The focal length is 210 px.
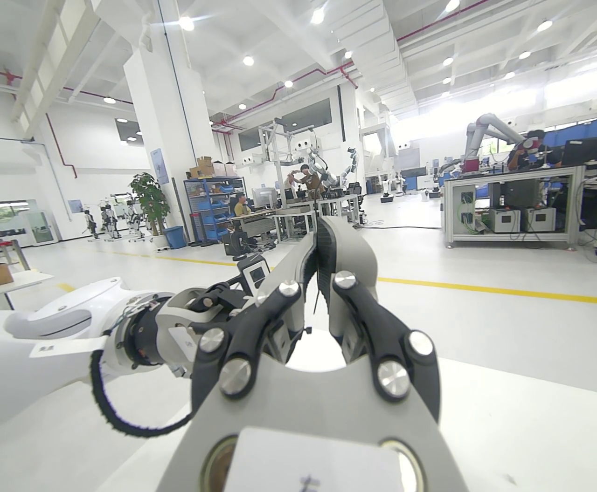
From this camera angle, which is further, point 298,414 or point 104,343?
point 104,343

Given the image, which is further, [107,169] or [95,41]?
[107,169]

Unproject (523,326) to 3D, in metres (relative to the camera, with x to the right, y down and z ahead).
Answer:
(1.336, 0.623, 1.344)

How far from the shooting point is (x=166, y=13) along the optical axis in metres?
3.90

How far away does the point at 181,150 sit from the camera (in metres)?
4.26

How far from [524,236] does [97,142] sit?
9.90m

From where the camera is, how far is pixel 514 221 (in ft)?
8.10

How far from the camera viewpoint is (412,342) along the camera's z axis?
2.58 inches

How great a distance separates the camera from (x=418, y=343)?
6.6 centimetres

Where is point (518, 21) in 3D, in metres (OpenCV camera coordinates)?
(4.516, -4.683, 4.591)

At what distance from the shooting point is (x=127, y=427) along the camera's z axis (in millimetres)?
150

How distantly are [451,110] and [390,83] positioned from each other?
227.1 cm

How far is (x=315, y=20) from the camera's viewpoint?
155.16 inches

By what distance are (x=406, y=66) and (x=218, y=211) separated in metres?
6.48

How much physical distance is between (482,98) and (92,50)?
31.829 ft

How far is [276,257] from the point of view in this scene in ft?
11.33

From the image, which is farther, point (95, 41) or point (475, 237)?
point (95, 41)
